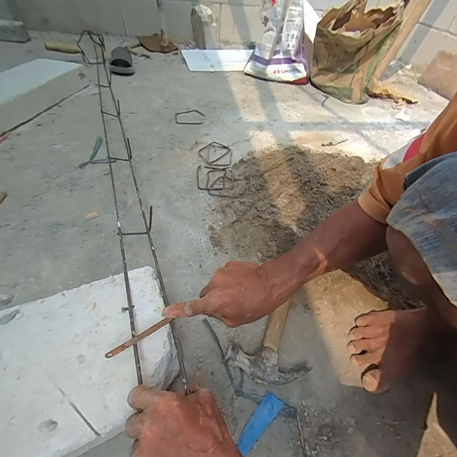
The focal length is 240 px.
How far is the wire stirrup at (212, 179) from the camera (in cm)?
68.1
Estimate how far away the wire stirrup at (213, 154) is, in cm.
75.7
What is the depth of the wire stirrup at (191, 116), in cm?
90.8
